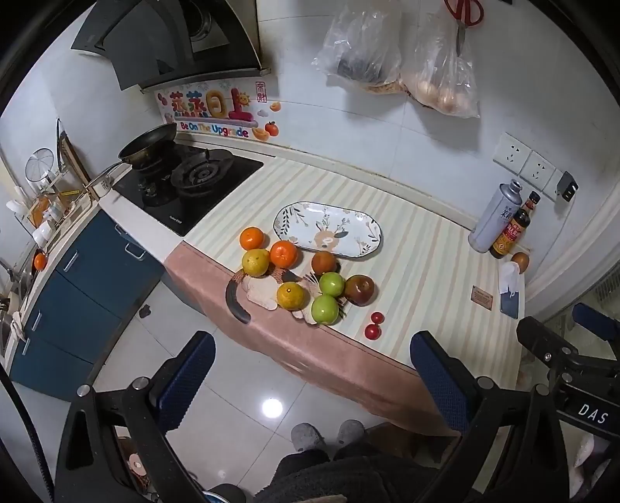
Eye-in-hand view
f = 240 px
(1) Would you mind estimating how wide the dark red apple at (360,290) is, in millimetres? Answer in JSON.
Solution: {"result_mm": 70}
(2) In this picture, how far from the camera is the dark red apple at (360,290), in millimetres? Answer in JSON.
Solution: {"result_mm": 479}
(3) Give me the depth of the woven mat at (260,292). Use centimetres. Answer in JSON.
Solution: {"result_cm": 53.5}
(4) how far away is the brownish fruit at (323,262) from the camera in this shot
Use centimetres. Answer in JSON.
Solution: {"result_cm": 52.1}
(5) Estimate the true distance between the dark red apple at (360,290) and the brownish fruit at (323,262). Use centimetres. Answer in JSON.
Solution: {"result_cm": 10.1}
